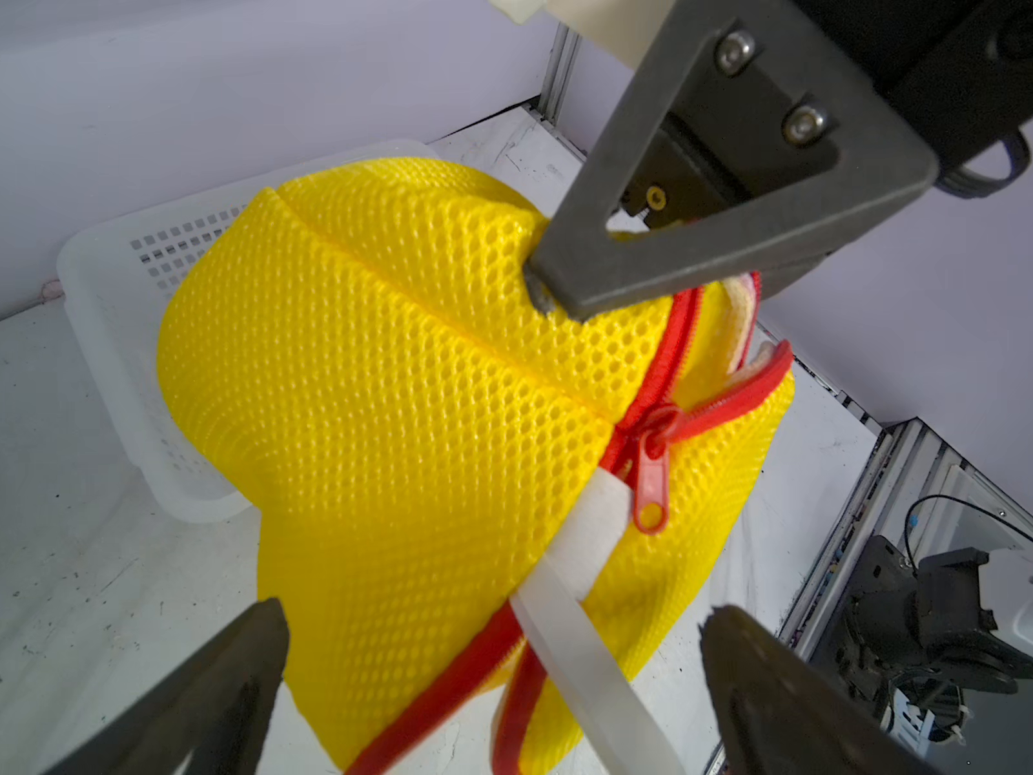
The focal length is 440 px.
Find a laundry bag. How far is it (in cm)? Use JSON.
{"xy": [394, 402], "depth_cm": 10.0}
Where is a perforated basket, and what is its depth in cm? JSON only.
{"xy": [113, 268], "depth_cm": 36.9}
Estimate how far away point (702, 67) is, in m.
0.100
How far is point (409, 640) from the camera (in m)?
0.096
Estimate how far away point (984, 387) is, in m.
0.529
